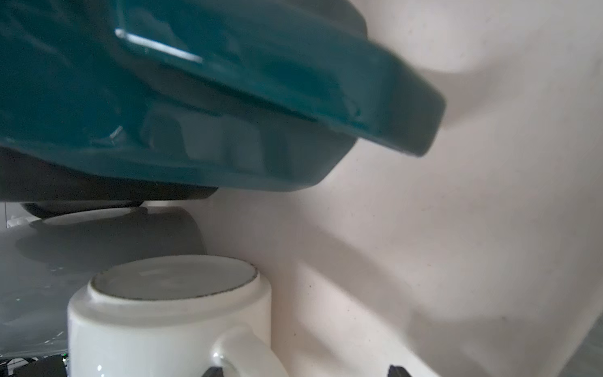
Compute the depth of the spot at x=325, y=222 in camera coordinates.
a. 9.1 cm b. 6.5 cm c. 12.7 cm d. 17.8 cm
c
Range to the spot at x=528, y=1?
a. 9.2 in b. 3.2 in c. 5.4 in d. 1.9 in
b
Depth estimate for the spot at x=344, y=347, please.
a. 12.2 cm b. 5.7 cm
a
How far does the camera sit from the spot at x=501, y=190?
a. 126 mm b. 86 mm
b
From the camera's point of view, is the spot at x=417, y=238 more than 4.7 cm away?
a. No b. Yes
b
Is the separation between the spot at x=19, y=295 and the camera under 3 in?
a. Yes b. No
b
